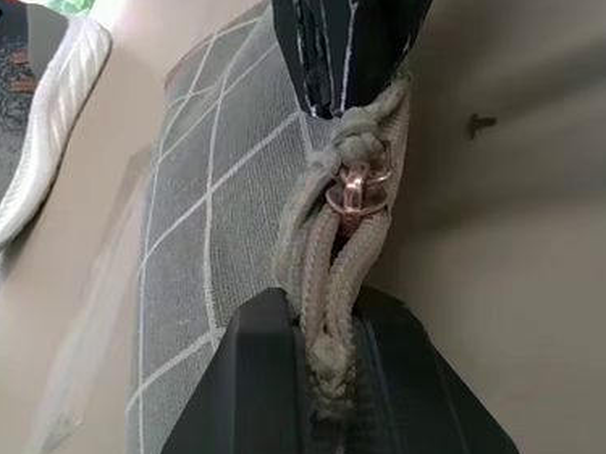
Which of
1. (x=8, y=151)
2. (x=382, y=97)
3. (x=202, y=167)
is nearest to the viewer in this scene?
(x=382, y=97)

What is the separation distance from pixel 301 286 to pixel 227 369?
0.063ft

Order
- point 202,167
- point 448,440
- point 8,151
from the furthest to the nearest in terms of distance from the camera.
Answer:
1. point 8,151
2. point 202,167
3. point 448,440

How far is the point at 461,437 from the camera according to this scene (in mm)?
67

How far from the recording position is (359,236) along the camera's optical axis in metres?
0.09

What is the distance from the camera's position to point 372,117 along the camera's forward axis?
10.1 cm

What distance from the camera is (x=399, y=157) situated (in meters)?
0.10

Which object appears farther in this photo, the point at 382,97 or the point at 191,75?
the point at 191,75

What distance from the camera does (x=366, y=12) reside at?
0.10m

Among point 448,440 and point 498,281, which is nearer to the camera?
point 448,440

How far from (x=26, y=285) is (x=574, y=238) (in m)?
0.38

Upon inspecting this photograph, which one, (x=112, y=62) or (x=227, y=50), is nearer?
(x=227, y=50)

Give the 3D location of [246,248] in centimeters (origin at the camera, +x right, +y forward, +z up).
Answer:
(-1.1, 12.4, -0.4)

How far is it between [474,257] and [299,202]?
0.05 meters

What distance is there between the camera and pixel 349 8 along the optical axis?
0.10 metres

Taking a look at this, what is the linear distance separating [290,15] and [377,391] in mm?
70

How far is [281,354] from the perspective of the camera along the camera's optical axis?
0.07 meters

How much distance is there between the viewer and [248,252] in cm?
12.2

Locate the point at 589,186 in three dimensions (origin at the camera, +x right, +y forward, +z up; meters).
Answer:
(0.053, 0.123, 0.007)

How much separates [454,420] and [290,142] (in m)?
0.07

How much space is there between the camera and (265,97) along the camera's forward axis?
146mm

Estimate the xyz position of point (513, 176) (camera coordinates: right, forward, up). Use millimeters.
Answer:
(44, 138, 10)
